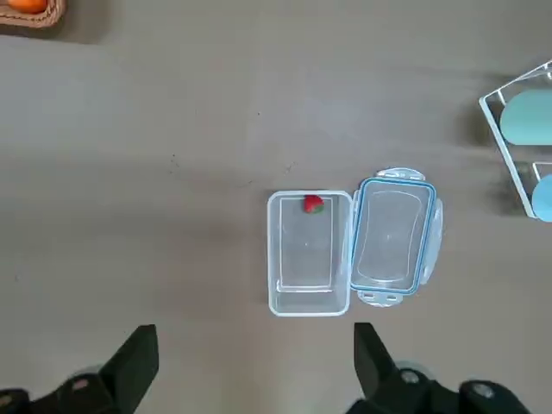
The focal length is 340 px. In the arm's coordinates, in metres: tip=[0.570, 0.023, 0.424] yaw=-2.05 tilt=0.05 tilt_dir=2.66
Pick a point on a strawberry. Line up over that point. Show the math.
Strawberry: at (313, 204)
Spot straight below the gripper: (272, 205)
Gap right in the picture ~ 0.065 m
Gap up in the picture ~ -0.007 m
Picture right, in the arm's axes = (cos(yaw), sin(yaw)) = (cos(-2.05), sin(-2.05)) = (-0.461, -0.887)
Picture up, in the arm's axes = (-sin(yaw), cos(yaw)) = (0.887, -0.461)
Move = gap right * picture right + gap up * picture up = 0.065 * (-0.461, -0.887) + (-0.007) * (0.887, -0.461) = (-0.036, -0.054) m
Goal = tip + move = (0.570, 0.023) + (-0.036, -0.054) = (0.534, -0.031) m
Distance to move = sqrt((-0.036)**2 + (-0.054)**2) = 0.065 m
Lined up before moving (within 0.02 m)? 0.065 >= 0.02, so no
